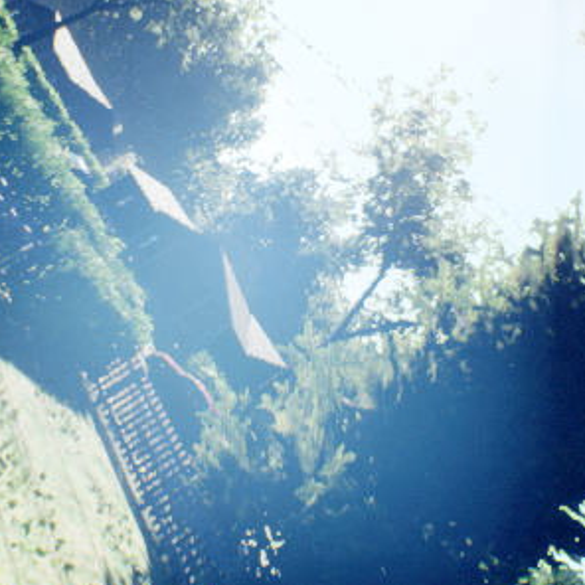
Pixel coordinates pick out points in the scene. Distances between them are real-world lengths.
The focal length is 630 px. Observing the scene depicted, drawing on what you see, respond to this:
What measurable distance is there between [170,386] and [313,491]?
720 inches

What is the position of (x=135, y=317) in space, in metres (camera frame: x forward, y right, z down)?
(13.82, -3.39, 0.42)

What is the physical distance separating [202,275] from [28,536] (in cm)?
3590

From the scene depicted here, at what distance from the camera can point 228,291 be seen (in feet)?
137

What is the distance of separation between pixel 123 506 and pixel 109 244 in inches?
228

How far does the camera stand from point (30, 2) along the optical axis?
212ft

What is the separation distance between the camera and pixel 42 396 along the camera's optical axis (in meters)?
11.1

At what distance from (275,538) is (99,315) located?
558 cm

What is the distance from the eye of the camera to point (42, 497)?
8.76 m

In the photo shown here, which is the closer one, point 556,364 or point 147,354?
point 556,364

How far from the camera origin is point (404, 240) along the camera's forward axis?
3869cm

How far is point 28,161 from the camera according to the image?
16.5 meters

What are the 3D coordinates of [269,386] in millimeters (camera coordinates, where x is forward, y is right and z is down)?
(33120, -1178, 4408)

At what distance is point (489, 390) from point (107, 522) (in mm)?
6644

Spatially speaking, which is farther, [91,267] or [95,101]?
[95,101]

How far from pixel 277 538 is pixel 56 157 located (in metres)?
11.0

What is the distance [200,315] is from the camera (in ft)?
156

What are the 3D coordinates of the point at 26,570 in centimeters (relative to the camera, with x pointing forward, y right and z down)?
(727, -283, 286)

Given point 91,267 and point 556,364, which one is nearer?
point 556,364

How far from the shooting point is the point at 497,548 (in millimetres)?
11384

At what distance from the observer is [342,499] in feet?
32.3

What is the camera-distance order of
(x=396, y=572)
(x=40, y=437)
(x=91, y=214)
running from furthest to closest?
(x=91, y=214), (x=396, y=572), (x=40, y=437)

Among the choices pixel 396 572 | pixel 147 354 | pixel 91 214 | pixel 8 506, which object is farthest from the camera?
pixel 147 354
